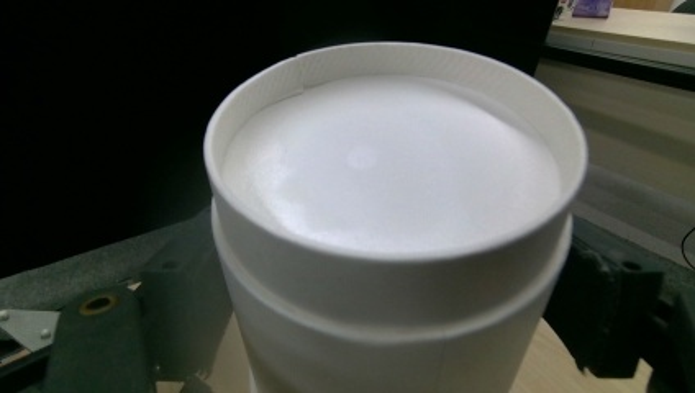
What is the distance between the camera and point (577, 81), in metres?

Estimated at 1.379 metres.

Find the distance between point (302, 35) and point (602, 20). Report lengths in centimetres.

Roughly 125.4 centimetres.

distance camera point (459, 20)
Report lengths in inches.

Point (459, 20) sits about 42.6 inches away.

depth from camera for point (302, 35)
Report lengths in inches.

I'd say 39.7 inches.

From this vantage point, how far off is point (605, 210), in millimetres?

Point (605, 210) sits about 1571 millimetres away.

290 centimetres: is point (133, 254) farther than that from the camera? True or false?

false

